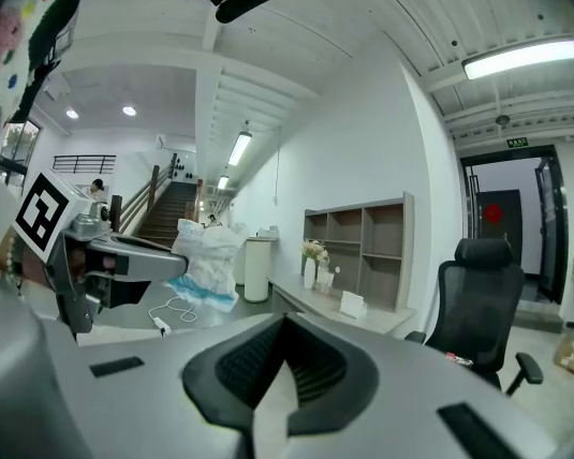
- Camera-to-pixel (355, 102) range? Answer in a sentence.
- Measured from the camera, pixel (355, 102) is 1.092 m away.
- ok so pixel (258, 171) and pixel (282, 167), which one is further away from the camera in this shot
Answer in a sentence.
- Out of pixel (258, 171) and pixel (282, 167), the one further from the camera is pixel (258, 171).
- Work out how far pixel (402, 175) is from the camera's viewpoint. Answer in a sentence.
- Along the camera's viewing axis, pixel (402, 175) is 0.789 m out.
- What's the z-distance of pixel (180, 248) from the camera? Answer in a sentence.
- Along the camera's viewing axis, pixel (180, 248) is 0.165 m out.
- Which sits in front relative to the camera, pixel (223, 133) or pixel (381, 329)? Answer in a sentence.
- When pixel (223, 133) and pixel (381, 329) are compared by distance to the camera, the closer is pixel (381, 329).
- Distance between pixel (282, 167) and pixel (180, 248) please
Answer in a sentence.
- Pixel (282, 167) and pixel (180, 248) sit about 2.270 m from each other.
